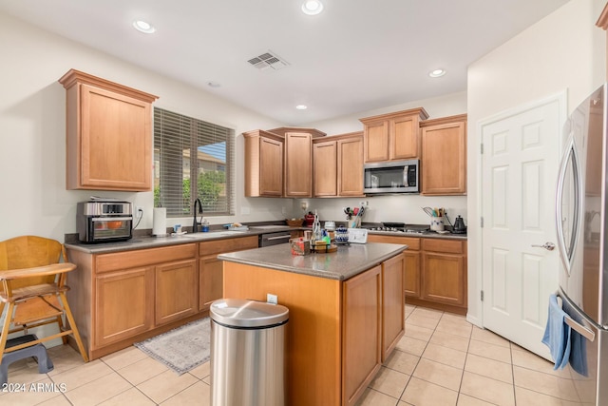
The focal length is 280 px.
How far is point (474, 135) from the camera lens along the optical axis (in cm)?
319

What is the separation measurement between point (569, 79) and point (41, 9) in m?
4.39

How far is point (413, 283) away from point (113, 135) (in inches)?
153

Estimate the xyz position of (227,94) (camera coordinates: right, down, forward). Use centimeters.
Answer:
(-113, -160, 410)

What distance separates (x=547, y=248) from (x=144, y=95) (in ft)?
13.5

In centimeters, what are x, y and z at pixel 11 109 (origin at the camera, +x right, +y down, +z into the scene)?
(-256, -81, 244)

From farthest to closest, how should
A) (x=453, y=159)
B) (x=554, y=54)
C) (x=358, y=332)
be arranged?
1. (x=453, y=159)
2. (x=554, y=54)
3. (x=358, y=332)

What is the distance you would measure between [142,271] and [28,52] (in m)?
2.24

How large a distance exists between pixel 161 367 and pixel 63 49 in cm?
312

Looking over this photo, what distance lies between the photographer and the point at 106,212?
8.78 ft

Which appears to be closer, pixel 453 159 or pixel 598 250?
pixel 598 250

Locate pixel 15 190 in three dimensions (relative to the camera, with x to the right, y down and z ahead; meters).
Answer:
(-2.52, -0.11, 2.44)

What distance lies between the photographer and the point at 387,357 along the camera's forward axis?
88.4 inches

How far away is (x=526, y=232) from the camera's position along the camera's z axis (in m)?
2.57

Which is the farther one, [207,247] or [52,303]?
[207,247]

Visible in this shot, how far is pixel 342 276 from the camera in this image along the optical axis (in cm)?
150

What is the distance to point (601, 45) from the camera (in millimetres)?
1979

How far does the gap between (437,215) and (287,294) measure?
2976 mm

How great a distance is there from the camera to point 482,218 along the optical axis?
10.1 ft

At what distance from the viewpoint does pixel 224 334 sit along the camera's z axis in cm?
151

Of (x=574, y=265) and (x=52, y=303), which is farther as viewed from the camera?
(x=52, y=303)

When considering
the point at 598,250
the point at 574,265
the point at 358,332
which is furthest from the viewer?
the point at 358,332

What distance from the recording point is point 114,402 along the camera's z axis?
6.15ft
